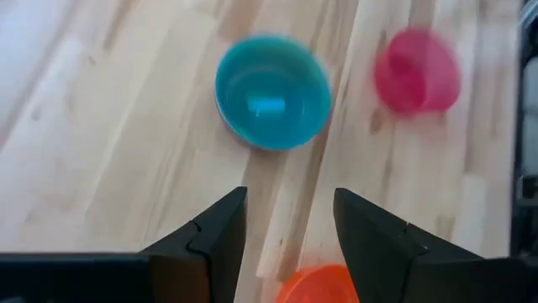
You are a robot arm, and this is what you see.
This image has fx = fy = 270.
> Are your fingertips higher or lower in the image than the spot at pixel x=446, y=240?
higher
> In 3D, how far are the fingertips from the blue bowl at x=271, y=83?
23.4 cm
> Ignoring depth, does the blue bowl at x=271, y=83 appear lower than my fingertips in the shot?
no
